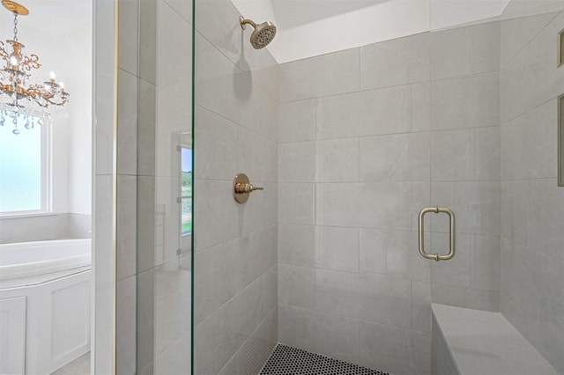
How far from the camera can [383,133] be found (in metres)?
1.43

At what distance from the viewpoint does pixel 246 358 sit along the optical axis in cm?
128

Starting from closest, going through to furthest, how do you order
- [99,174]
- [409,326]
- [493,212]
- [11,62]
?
[11,62] → [99,174] → [493,212] → [409,326]

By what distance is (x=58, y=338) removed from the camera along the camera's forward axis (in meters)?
0.47

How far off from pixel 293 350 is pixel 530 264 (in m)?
1.32

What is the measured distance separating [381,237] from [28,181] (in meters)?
1.43

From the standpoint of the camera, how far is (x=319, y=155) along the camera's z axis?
158 cm

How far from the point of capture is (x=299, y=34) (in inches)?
64.4

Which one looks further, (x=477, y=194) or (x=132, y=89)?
(x=477, y=194)

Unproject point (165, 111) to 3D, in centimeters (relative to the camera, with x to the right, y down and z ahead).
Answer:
(-25, -17, 56)

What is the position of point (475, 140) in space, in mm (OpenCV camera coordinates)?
(824, -201, 1092)

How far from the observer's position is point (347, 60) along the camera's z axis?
59.6 inches

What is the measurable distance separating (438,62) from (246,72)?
3.03ft

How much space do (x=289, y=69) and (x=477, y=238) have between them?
1.38 metres

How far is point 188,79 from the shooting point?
1.78 ft

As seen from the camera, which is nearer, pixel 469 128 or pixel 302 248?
pixel 469 128

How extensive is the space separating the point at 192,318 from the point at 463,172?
3.96 ft

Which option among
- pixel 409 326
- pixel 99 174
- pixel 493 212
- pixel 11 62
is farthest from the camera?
pixel 409 326

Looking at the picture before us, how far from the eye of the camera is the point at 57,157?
1.55ft

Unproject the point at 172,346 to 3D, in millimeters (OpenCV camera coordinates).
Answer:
(-236, 342, 552)

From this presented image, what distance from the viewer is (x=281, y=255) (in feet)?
5.50

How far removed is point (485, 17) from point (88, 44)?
1.41m

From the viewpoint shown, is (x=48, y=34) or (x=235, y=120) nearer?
(x=48, y=34)
